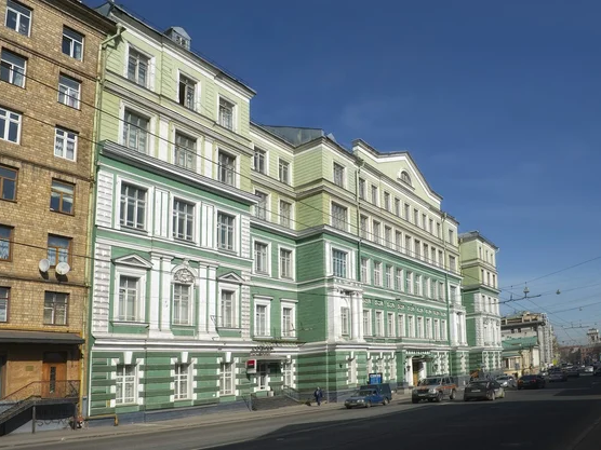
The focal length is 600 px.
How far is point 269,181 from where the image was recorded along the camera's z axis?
45.1m

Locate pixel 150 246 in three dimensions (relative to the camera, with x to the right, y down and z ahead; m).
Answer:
(-8.01, 1.16, 32.01)

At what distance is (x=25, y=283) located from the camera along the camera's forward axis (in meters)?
26.2

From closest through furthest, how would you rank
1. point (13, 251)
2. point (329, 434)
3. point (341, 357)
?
point (329, 434), point (13, 251), point (341, 357)

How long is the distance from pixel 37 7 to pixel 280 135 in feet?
85.0

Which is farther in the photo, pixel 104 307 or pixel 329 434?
pixel 104 307

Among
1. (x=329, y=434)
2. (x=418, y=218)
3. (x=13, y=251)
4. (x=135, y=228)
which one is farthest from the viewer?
(x=418, y=218)

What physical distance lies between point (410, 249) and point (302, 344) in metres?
19.8

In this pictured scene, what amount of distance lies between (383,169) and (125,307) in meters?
32.3

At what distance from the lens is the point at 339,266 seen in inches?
1884

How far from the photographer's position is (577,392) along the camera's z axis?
46.4 metres

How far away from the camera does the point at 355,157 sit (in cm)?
5139

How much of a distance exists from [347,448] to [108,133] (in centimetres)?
2098

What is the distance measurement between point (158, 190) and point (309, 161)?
57.1 feet

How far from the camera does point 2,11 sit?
88.4 ft

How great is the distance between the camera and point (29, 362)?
2617cm

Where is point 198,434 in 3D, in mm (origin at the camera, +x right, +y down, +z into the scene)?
(-3910, 8025, 22915)

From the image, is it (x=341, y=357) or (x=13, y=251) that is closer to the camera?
(x=13, y=251)

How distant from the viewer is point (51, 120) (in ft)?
93.3

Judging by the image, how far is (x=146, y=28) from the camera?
33441 millimetres

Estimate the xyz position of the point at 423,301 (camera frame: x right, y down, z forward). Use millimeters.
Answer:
(12614, 7891, 61907)

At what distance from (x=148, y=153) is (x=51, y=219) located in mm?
7043

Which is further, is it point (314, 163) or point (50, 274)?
point (314, 163)
